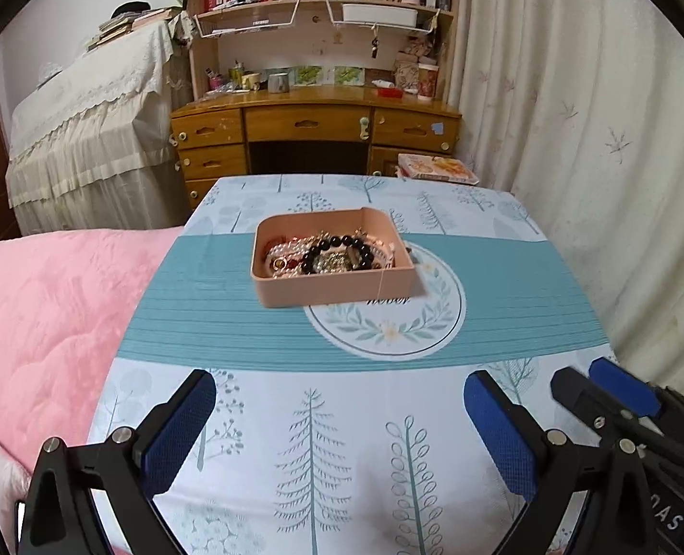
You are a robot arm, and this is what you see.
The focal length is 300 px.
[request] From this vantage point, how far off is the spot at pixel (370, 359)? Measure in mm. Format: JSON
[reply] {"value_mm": 291}
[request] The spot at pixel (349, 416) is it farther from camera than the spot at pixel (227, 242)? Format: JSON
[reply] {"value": false}
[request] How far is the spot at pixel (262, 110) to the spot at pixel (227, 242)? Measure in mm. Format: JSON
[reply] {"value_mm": 831}
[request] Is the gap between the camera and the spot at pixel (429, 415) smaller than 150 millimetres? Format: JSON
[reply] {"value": false}
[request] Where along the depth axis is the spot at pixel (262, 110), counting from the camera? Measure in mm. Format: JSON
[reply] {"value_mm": 984}
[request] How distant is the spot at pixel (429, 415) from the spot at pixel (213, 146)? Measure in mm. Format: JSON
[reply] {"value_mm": 1238}
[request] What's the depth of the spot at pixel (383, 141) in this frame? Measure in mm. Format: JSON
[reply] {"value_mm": 1062}
